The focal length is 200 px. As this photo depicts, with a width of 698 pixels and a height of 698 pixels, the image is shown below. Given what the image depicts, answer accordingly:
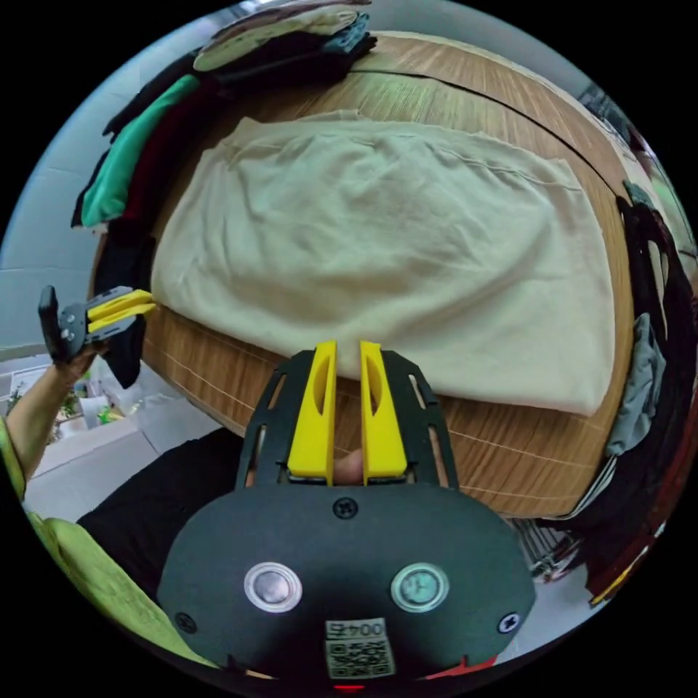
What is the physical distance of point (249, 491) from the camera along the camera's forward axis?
0.05 metres

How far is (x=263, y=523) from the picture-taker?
39mm

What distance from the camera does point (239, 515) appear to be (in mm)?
40

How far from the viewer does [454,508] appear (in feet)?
0.14

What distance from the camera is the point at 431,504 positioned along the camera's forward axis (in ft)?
0.14

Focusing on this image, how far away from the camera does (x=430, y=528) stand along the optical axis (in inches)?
1.51

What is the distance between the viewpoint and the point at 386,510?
0.142 ft

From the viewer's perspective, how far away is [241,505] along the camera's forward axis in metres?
0.04

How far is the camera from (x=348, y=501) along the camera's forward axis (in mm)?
47

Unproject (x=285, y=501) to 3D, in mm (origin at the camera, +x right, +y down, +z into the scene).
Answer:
(-18, 40, 45)
